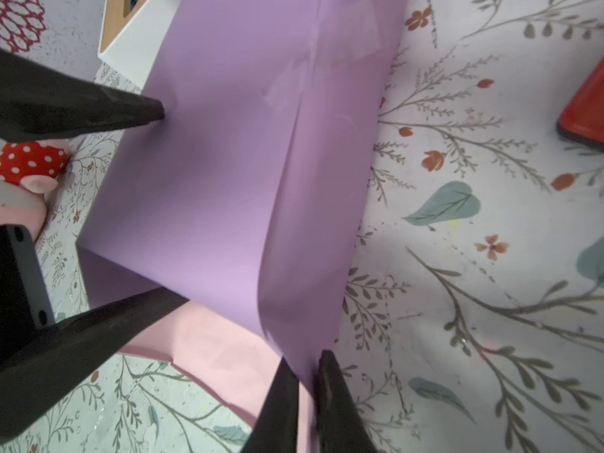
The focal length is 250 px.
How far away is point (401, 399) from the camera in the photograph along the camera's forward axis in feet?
0.371

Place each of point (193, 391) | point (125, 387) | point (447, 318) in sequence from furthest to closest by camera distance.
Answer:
1. point (125, 387)
2. point (193, 391)
3. point (447, 318)

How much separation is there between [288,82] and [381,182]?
8.3 cm

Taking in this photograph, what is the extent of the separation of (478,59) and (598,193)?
8.7 cm

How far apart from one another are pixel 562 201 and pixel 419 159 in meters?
0.062

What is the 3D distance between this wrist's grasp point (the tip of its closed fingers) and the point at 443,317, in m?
0.065

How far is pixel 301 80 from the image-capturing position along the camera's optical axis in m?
0.082

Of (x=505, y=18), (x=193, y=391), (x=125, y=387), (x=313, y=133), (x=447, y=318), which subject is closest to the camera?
(x=313, y=133)

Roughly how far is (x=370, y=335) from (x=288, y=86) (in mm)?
110

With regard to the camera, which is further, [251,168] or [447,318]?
[447,318]

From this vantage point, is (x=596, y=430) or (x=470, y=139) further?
(x=470, y=139)

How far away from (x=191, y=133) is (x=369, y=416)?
0.463 feet

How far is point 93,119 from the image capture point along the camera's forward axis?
11.7 centimetres

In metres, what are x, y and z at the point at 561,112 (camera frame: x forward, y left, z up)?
(0.105, -0.112, 0.046)

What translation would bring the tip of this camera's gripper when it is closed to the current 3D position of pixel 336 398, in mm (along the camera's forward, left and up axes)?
(-26, -7, 5)

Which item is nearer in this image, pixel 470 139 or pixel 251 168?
pixel 251 168

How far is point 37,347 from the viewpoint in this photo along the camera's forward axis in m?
0.092

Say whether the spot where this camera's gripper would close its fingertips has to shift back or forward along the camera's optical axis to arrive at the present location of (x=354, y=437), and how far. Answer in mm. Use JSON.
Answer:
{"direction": "back", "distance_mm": 37}

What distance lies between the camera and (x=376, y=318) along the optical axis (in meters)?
0.127

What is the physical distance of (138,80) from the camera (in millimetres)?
328

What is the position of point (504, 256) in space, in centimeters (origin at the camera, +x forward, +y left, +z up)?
(10.8, -8.8, -1.2)

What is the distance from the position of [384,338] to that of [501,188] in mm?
86

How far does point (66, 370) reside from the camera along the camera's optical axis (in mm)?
91

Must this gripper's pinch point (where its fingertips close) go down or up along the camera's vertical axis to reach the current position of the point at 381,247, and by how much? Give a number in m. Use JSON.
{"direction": "up", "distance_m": 0.038}

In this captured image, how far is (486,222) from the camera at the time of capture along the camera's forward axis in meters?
0.115

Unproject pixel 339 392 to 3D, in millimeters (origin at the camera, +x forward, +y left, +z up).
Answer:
(73, -11, -44)

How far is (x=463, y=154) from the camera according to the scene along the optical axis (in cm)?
12.8
